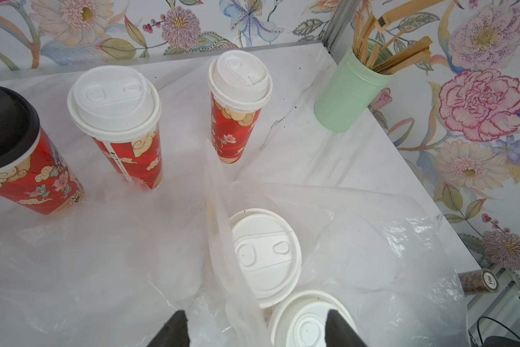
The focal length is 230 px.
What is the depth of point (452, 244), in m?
0.513
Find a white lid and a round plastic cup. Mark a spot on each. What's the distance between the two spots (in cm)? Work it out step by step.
White lid: at (239, 74), depth: about 29.1 cm
Round plastic cup: at (266, 242), depth: about 21.6 cm
Offset in the image plane: about 19.1 cm
Depth offset = 29.1 - 21.6 = 7.5 cm
Total distance = sqrt(offset in the image plane^2 + depth offset^2) = sqrt(19.1^2 + 7.5^2) = 20.5 cm
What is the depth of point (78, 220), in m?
0.341
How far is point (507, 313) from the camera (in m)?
0.480
